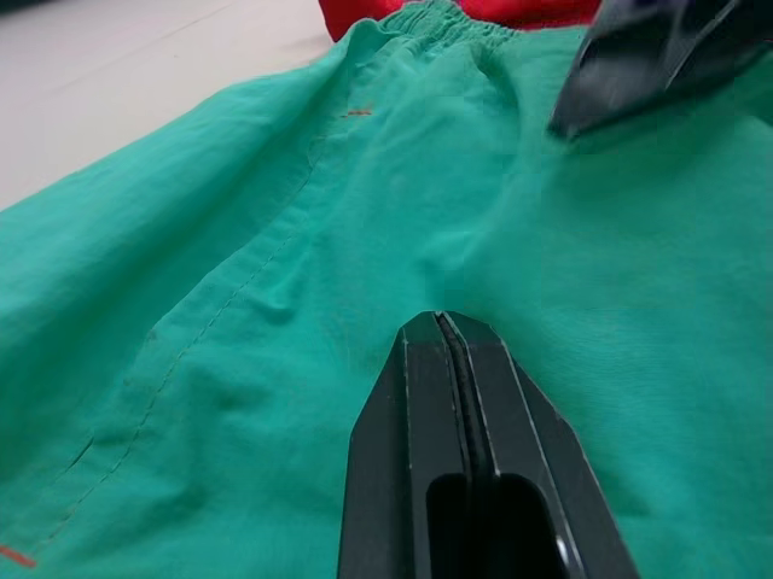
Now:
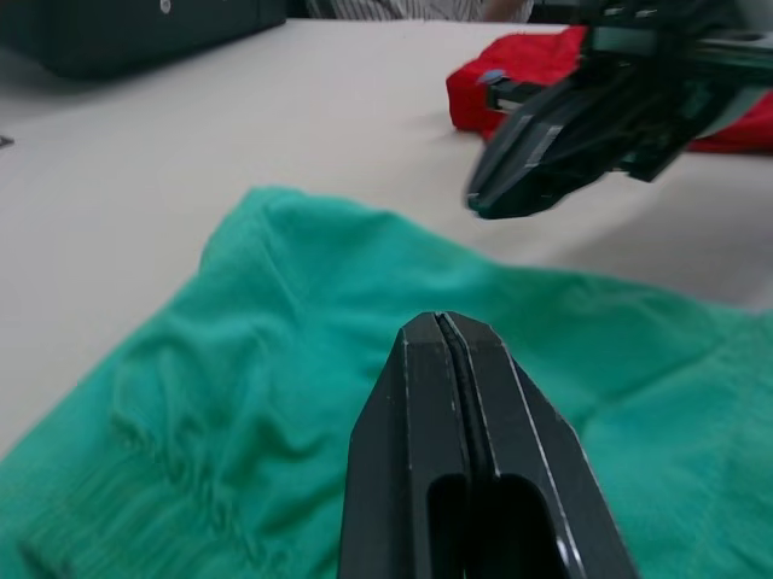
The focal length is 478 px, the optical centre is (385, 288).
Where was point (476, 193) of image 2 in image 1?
moved
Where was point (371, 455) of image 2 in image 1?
on the gripper
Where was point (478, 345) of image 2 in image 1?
on the gripper
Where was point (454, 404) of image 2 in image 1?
on the gripper
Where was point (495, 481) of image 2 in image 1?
on the gripper
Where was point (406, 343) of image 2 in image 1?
on the gripper
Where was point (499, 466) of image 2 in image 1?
on the gripper
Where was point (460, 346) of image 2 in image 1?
on the gripper
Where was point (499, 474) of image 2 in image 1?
on the gripper
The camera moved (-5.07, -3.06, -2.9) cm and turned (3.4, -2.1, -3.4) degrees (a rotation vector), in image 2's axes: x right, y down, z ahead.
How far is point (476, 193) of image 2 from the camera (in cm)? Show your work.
Match in image 1: it moved, so can't triangulate
Depth: about 15.6 cm
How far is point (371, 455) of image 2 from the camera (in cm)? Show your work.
Match in image 1: it moves with the camera, so can't triangulate
Depth: about 6.2 cm
